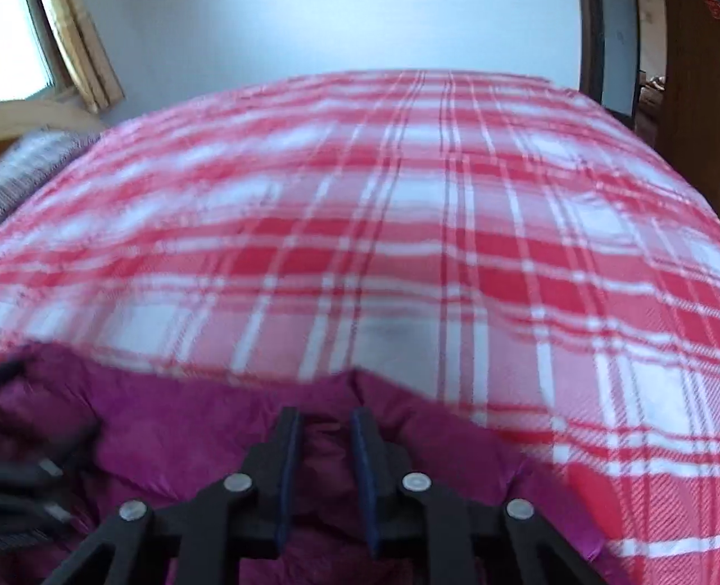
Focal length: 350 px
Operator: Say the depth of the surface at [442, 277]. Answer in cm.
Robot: 20.0
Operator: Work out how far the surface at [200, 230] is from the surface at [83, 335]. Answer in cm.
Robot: 13.4
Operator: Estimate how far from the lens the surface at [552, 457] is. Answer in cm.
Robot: 12.0
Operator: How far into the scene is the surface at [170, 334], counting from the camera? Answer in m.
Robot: 0.191
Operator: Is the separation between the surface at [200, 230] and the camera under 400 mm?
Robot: yes
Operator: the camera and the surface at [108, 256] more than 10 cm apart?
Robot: yes
